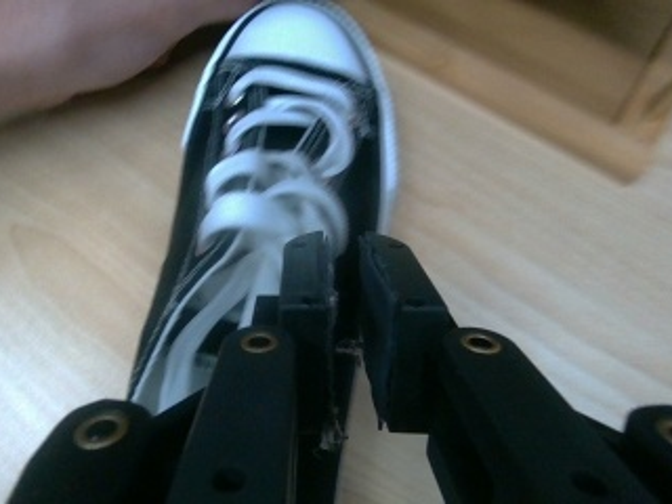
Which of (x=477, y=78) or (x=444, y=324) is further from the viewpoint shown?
(x=477, y=78)

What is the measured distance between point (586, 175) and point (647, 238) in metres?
0.039

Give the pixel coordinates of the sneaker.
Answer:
(295,116)

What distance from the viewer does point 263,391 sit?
6.1cm

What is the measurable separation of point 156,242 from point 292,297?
13.8 centimetres

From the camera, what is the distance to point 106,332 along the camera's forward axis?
0.180 metres

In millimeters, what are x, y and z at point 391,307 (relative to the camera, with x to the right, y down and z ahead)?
(9, 10, 80)

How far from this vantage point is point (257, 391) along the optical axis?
61mm

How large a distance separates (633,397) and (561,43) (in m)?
0.187

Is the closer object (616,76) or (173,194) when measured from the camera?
(173,194)

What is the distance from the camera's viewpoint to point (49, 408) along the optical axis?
16.6 centimetres

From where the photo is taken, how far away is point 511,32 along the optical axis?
0.262 metres

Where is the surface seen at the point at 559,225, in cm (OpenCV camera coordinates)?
(10.3, -1.2, 22.0)

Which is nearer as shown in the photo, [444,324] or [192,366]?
[444,324]

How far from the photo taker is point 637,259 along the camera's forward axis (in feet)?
0.711

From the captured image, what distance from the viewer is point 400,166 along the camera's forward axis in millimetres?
226

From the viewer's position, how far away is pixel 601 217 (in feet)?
0.735

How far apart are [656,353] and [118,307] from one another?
225 mm
